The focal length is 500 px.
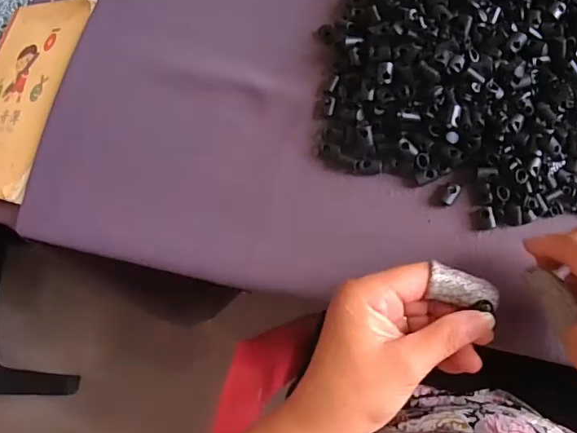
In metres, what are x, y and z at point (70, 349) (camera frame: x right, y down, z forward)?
(-0.490, 0.260, 0.999)

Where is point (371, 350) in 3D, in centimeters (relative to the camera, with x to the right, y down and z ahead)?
(4.2, 6.9, 24.7)

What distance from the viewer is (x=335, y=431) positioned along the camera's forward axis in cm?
24.6

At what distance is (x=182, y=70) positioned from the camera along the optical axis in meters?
0.39

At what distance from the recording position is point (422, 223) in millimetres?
326

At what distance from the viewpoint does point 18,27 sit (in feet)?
1.56

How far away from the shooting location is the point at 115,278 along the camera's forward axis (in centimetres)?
98.0

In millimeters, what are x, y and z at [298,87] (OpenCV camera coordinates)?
(4, -95, 362)

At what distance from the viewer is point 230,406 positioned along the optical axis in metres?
0.37

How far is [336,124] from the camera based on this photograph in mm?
347

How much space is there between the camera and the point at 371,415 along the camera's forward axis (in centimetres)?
24.3

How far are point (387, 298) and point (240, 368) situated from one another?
17.1 centimetres

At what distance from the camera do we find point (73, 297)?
3.337ft
